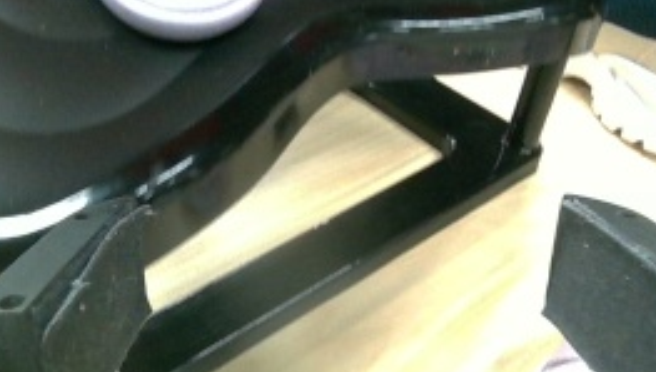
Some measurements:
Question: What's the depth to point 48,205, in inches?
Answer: Approx. 4.4 in

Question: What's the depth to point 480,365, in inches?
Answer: Approx. 8.2 in

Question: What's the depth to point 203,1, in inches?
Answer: Approx. 6.0 in

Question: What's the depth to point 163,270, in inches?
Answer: Approx. 9.2 in

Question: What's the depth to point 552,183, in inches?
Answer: Approx. 11.3 in

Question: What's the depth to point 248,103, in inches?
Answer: Approx. 5.5 in

